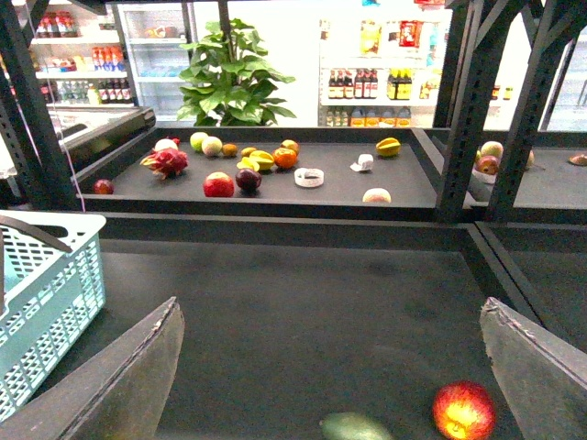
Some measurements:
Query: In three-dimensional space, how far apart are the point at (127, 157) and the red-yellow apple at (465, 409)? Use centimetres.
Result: 133 centimeters
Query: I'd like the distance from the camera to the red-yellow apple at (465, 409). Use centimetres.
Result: 48 centimeters
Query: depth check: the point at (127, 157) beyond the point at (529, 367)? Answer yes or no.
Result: yes
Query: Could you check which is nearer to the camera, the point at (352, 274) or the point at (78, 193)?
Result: the point at (352, 274)
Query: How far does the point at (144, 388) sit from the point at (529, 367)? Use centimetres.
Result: 8 centimeters
